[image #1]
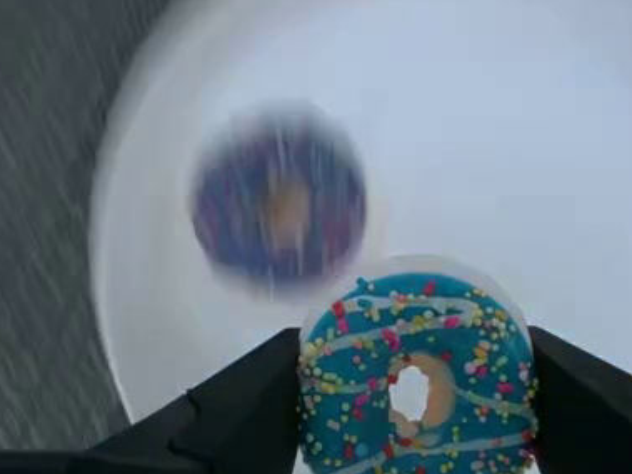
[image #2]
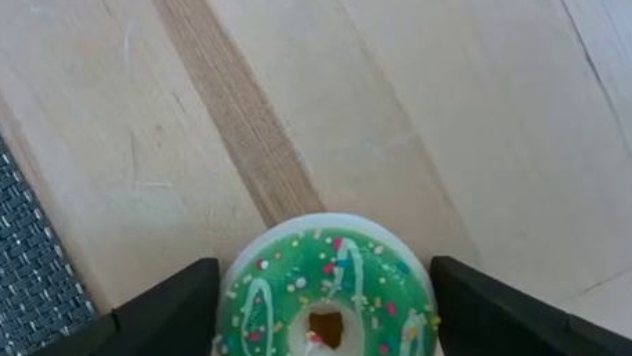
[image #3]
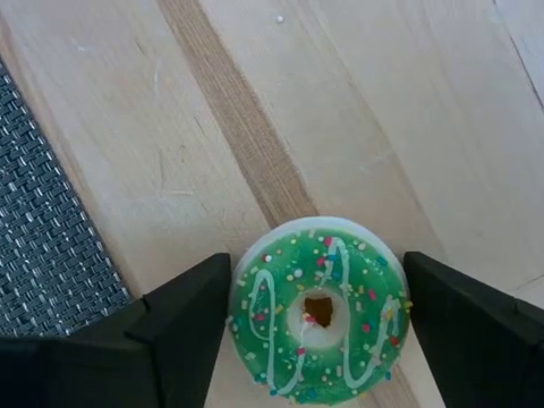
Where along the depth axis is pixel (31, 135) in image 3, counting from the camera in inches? 4.3 in
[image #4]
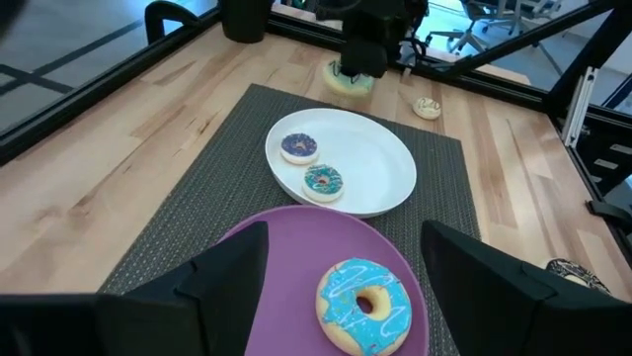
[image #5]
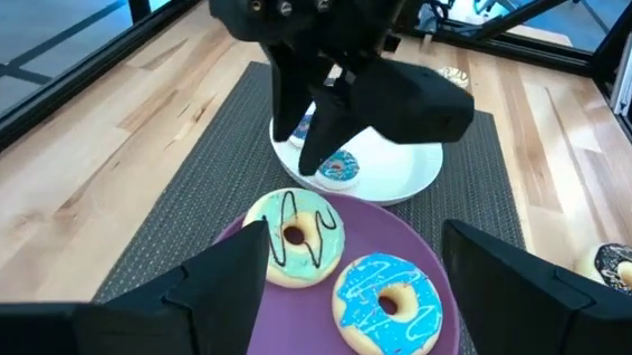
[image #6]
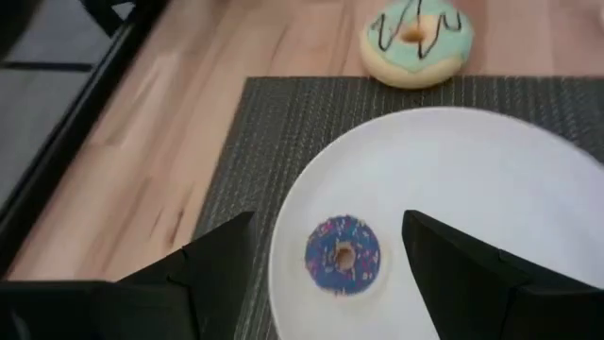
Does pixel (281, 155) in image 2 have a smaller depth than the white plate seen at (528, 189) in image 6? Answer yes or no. yes
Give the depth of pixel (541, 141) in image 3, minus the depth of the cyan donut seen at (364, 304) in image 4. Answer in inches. -6.9 in
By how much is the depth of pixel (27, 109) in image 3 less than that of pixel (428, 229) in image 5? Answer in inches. 9.7 in
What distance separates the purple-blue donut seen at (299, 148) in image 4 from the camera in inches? 15.9 in
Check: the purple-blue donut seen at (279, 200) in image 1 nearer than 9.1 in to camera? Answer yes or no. yes
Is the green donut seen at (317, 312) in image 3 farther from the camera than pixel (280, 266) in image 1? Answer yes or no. no
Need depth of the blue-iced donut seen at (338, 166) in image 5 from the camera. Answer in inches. 14.5 in
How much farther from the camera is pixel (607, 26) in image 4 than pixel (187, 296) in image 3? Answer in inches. 18.7 in
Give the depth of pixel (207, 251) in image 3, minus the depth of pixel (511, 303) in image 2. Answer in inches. 1.1 in
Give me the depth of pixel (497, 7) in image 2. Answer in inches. 4.2 in
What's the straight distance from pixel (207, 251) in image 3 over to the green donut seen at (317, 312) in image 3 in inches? 1.4 in
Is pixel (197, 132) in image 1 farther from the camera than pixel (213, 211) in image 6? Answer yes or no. no
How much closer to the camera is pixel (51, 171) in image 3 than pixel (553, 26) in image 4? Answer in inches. 18.2 in
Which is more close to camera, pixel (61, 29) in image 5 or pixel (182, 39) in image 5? pixel (182, 39) in image 5
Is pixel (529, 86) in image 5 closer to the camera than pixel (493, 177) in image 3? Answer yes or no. no
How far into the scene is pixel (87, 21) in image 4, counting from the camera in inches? 89.0 in
